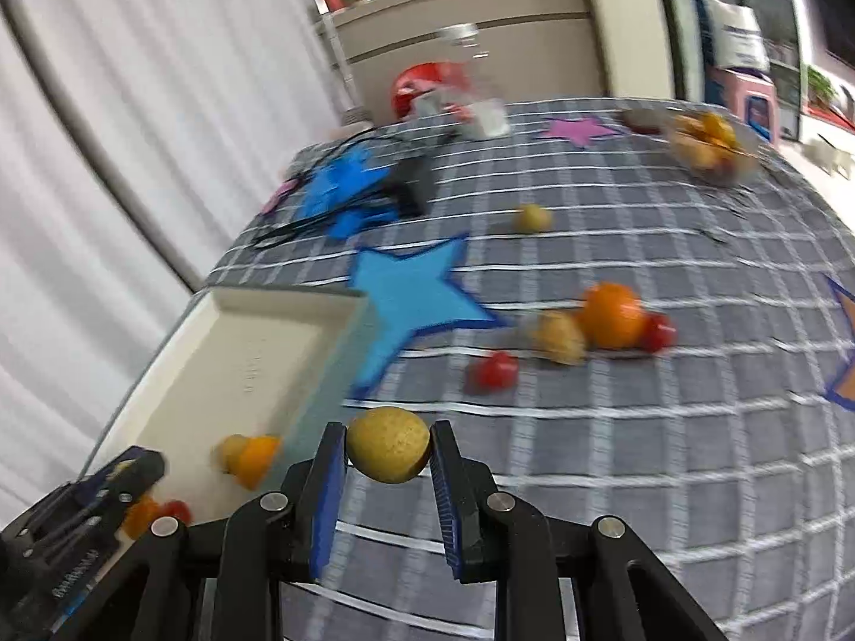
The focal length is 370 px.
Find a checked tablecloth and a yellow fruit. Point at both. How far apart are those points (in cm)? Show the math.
Checked tablecloth: pixel (652, 467), depth ≈ 13.6 cm
Yellow fruit: pixel (388, 444), depth ≈ 10.5 cm
Gap across the image ≈ 13.2 cm
Depth gap = 13.6 − 10.5 = 3.1 cm
Distance = √(gap across the image² + depth gap²) = √(13.2² + 3.1²) = 13.6 cm
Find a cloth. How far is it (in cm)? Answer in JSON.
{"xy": [652, 497], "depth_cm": 12.8}
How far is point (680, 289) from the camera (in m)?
0.186
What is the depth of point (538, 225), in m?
0.259
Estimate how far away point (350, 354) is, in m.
0.230
